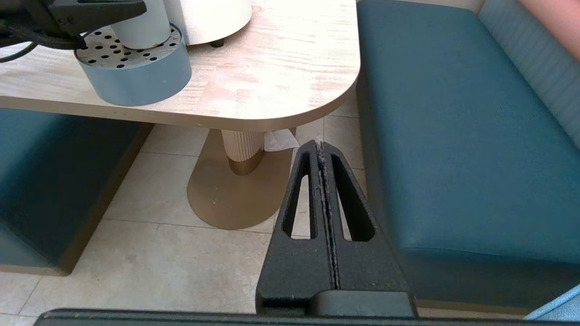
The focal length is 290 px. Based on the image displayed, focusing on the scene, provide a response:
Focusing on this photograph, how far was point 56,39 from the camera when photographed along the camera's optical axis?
0.285 metres

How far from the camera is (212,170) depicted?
120.6 cm

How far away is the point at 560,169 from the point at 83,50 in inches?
37.33

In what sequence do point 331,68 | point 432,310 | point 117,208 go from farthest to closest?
point 117,208 → point 432,310 → point 331,68

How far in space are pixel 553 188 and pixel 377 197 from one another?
385 mm

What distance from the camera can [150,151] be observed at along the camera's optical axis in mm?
1255

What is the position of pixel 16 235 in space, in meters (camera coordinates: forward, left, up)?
(0.694, 0.653, -0.171)

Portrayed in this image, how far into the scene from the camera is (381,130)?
798mm

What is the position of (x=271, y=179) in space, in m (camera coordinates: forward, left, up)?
(1.182, 0.076, -0.063)

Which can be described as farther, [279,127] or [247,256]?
[247,256]

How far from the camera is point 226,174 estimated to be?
3.915ft

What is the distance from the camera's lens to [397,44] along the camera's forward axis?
1.021 metres

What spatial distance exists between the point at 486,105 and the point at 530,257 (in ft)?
1.408

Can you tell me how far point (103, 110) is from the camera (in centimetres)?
33.6

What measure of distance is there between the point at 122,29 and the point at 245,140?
0.758 m

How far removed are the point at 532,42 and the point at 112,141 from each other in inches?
56.46

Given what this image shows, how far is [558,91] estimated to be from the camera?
80.3 cm

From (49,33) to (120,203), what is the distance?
94.3 centimetres

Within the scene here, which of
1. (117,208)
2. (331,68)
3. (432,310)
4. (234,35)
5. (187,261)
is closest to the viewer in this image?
(331,68)

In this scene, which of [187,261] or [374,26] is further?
[374,26]

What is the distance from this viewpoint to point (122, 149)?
1114 mm

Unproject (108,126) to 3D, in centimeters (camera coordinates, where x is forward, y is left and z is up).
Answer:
(100.7, 62.8, 13.1)

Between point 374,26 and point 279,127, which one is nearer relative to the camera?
point 279,127
